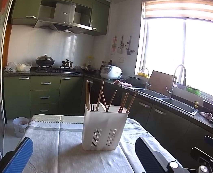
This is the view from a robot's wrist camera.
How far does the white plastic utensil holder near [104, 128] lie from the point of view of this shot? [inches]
The depth is 15.2 inches.
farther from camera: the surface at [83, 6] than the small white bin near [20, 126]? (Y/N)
Y
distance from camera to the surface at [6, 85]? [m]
Estimated at 1.285 meters.
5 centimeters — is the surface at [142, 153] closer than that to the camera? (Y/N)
N
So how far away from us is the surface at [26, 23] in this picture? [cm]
I'd say 155.6 centimeters.
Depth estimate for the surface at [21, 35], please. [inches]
It's 65.8 inches away.
